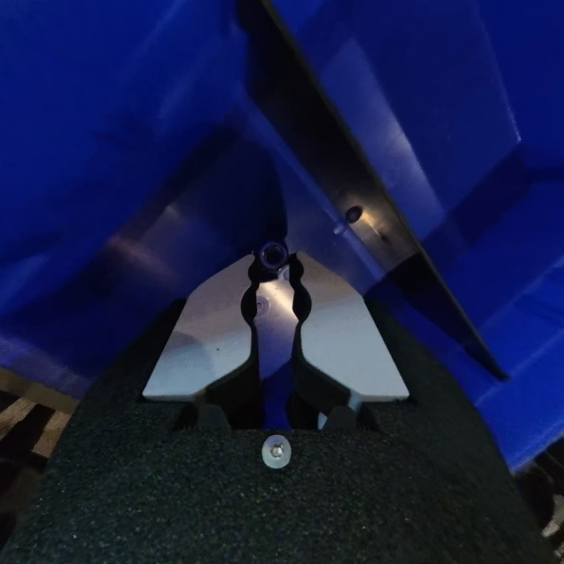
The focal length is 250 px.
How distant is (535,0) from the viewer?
0.122 meters

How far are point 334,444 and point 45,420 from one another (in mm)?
539

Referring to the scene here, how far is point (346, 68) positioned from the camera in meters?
0.133

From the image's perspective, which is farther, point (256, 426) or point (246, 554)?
point (256, 426)

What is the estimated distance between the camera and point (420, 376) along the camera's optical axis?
0.067 metres

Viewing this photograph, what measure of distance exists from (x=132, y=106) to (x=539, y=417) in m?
0.212

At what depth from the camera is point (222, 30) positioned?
72mm

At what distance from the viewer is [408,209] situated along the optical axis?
6.85 inches

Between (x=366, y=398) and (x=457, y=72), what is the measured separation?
0.193 meters

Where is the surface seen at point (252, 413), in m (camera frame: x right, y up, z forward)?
(-0.020, -0.091, 0.172)

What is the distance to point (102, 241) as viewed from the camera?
0.420 feet

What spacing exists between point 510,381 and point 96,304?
0.234 m

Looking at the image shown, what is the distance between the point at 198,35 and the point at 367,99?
110 millimetres

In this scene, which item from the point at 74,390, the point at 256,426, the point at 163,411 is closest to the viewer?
the point at 163,411

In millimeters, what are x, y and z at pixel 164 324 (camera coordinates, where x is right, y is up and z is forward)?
(-39, -14, 82)

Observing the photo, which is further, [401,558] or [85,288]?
[85,288]

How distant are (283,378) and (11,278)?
0.530ft

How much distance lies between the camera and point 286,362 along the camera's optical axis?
0.199 m

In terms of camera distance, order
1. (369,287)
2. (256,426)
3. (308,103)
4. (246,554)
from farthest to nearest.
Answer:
(369,287) > (256,426) > (308,103) > (246,554)

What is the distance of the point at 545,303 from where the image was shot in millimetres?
149

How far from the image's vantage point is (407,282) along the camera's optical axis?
194mm

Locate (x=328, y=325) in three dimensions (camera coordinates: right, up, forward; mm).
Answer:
(15, -14, 83)

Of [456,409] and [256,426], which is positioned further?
[256,426]
